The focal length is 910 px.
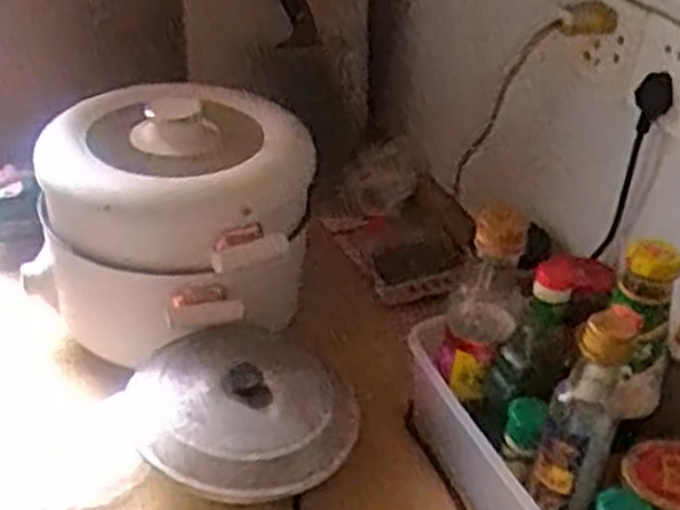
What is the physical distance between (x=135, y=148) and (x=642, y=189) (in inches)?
17.93

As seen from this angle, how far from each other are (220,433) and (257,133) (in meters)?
0.306

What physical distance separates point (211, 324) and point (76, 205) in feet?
0.535

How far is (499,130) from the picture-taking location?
92.6 cm

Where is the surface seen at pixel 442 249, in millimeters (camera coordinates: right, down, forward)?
(116, -6, 1054)

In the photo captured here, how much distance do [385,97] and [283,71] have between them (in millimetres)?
137

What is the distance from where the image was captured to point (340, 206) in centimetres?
110.7

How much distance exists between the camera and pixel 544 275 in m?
0.730

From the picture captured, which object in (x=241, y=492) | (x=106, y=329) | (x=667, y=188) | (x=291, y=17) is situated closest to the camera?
(x=241, y=492)

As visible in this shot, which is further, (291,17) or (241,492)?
(291,17)

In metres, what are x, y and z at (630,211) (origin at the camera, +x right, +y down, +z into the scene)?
(0.257, -0.039, 0.834)

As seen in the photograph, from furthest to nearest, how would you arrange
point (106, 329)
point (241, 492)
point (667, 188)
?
point (106, 329), point (667, 188), point (241, 492)

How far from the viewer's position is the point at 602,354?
61.9 centimetres

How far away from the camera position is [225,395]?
751 millimetres

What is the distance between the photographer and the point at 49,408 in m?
0.838

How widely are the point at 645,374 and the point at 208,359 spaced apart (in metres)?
0.354

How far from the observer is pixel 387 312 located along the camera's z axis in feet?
3.424

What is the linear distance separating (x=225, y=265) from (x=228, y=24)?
53.1 centimetres

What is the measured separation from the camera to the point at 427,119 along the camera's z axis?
3.850 ft

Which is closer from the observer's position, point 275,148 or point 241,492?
point 241,492

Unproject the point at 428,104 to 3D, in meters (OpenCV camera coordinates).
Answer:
(0.110, -0.189, 1.157)

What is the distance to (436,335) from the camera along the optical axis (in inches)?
32.16
